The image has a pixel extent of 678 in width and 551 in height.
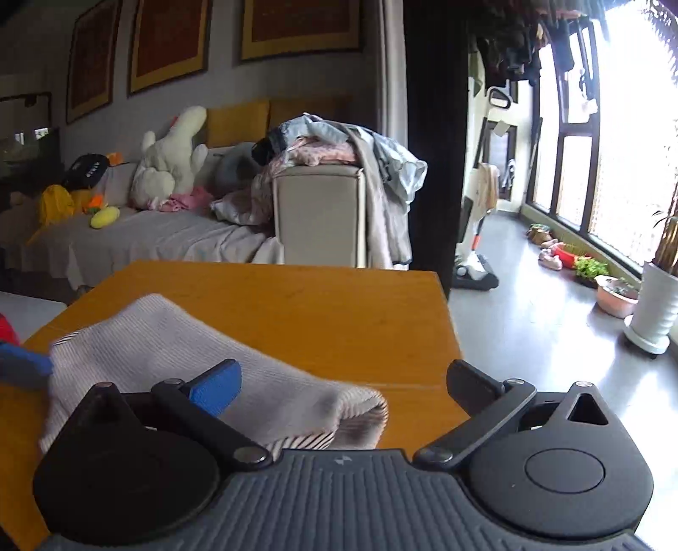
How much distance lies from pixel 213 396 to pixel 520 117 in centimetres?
422.9

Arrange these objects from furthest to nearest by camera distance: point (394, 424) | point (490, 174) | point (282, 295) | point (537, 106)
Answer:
point (537, 106) > point (490, 174) > point (282, 295) > point (394, 424)

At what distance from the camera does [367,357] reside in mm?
314

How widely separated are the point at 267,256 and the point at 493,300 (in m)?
1.244

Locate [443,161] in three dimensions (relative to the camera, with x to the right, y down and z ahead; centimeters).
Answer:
(41.7, -52.4, 119.3)

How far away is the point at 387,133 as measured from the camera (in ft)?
3.564

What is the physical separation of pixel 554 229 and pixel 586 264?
3.382ft

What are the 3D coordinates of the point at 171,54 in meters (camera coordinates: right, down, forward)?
(-1.092, -1.490, 1.384)

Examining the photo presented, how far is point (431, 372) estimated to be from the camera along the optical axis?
291 mm

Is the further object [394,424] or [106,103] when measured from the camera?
[106,103]

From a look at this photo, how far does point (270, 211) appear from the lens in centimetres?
96.0

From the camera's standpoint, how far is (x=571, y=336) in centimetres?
124.0

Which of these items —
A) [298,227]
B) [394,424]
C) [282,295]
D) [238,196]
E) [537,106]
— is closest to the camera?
[394,424]

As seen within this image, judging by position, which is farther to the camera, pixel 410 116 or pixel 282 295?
pixel 410 116

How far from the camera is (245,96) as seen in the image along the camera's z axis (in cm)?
148.3

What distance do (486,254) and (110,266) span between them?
2337 mm

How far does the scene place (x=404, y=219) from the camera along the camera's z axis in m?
1.172

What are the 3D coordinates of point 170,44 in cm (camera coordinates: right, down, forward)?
(-110.7, -156.7, 135.4)

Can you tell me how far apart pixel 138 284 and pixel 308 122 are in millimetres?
626

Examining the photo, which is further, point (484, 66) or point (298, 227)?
point (484, 66)

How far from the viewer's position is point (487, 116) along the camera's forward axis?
4.886 ft

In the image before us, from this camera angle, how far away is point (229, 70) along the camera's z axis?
1.427 metres

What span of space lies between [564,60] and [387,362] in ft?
9.147
